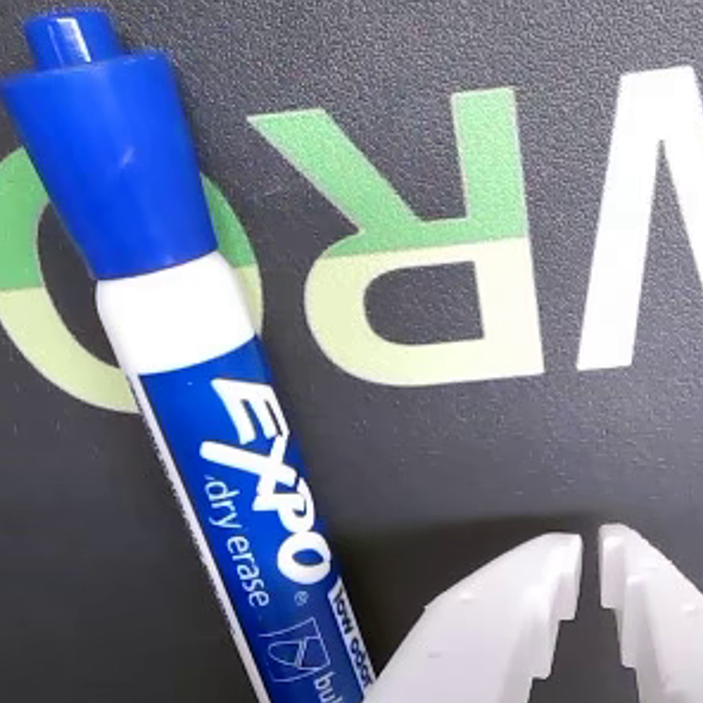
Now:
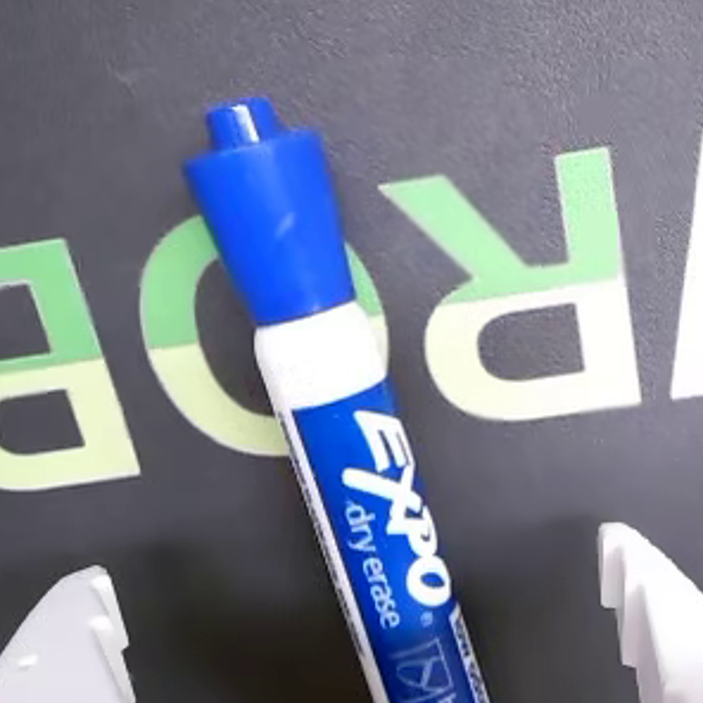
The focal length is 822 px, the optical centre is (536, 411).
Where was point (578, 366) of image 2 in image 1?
[476, 332]
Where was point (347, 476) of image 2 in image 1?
[206, 449]
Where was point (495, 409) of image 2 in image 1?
[384, 374]
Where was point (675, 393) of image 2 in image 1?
[582, 364]
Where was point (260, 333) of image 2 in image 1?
[101, 288]
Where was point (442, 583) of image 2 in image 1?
[321, 559]
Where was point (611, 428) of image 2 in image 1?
[511, 399]
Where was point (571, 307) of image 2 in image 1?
[468, 266]
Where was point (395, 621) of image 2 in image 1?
[264, 600]
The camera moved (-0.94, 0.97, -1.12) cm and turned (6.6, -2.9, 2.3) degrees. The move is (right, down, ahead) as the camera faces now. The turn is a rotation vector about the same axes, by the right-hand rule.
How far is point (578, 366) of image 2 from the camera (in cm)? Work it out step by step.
In image 1: (476, 332)
Lens distortion: small
Without the rotation = (476, 332) rotated by (-6.6, 2.9, -2.3) degrees = (517, 429)
Disparity in y = 429 − 366 = 63 px
Pixels from centre = 429 − 411 = 18 px
Depth = (focal length × move down − pixels from centre × move ahead) / disparity = (822 × 0.97 − 18 × (-1.12)) / 63 = (797.34 − (-20.16)) / 63 = 817.5 / 63 = 13.0 cm
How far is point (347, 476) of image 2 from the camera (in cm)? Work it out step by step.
In image 1: (206, 449)
Lens distortion: small
Without the rotation = (206, 449) rotated by (-6.6, 2.9, -2.3) degrees = (253, 556)
Disparity in x = 253 − 347 = -94 px
Pixels from centre = 253 − 536 = -283 px
Depth = (focal length × move right − pixels from centre × move ahead) / disparity = (822 × (-0.94) − (-283) × (-1.12)) / (-94) = (-772.68 − 316.96) / (-94) = -1089.64 / (-94) = 11.6 cm
